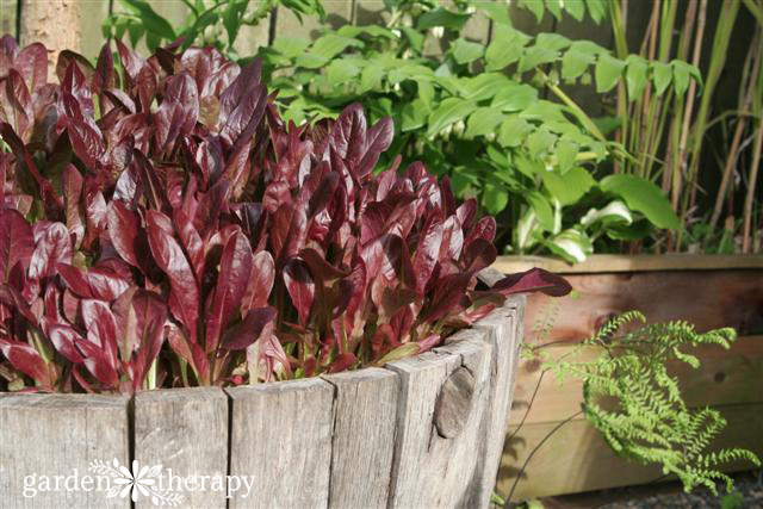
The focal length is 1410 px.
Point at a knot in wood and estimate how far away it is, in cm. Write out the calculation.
Location: (454, 403)
Opposite edges: (444, 436), (464, 367)
Size in the image = √((464 - 444)² + (436 - 367)²) = 72 px
Real size ≈ 6.5 cm
Distance from the camera = focal length × real size / size in the image = 1410 × 6.5 / 72 = 127.3 cm
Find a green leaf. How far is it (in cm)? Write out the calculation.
Location: (643, 198)
Opposite edges: (606, 177), (680, 224)
Size in the image = √((680 - 606)² + (224 - 177)²) = 88 px
Real size ≈ 12.5 cm
Distance from the camera = focal length × real size / size in the image = 1410 × 12.5 / 88 = 200.3 cm
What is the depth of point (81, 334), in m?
1.235
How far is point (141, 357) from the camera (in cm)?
122.3
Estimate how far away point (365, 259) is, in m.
1.286
